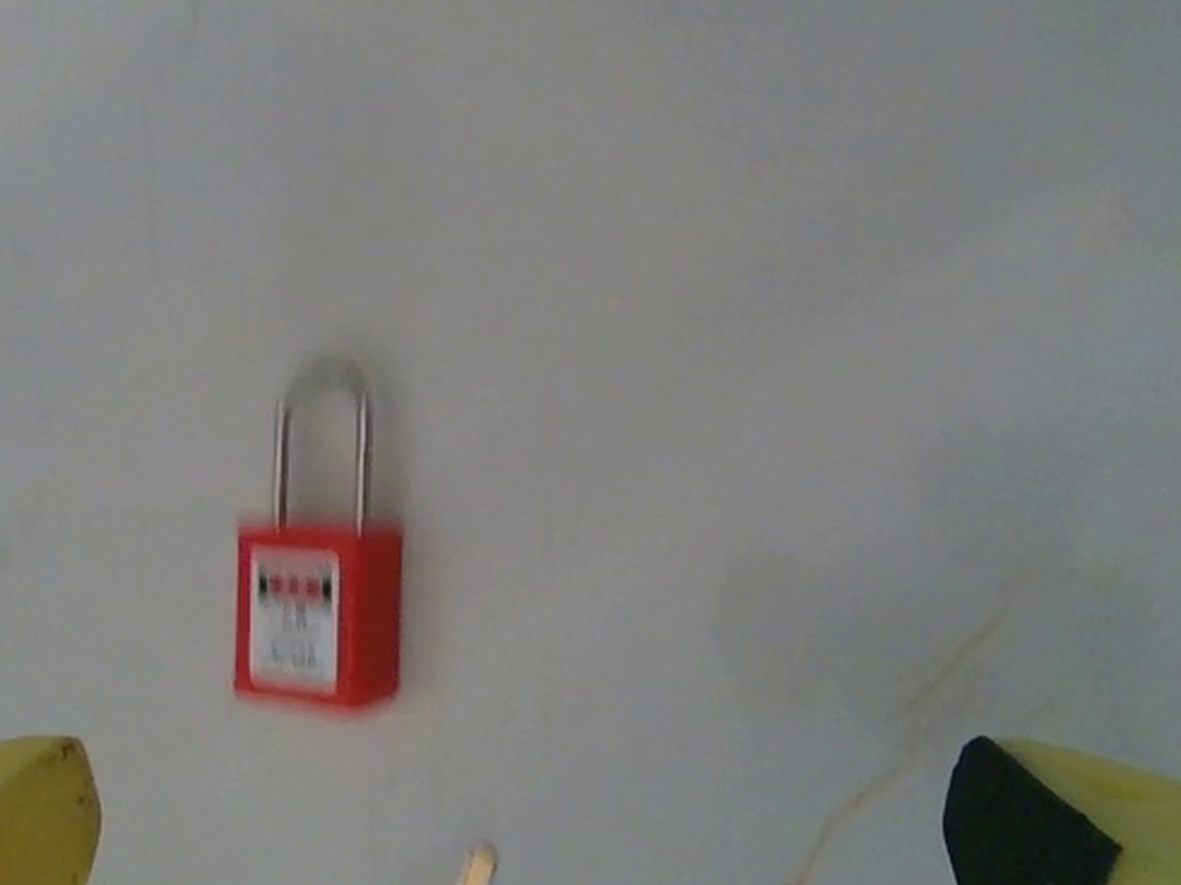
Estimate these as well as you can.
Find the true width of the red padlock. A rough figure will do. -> Approx. 4 cm
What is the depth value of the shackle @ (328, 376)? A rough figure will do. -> Approx. 26 cm
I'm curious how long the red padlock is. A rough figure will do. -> Approx. 9 cm
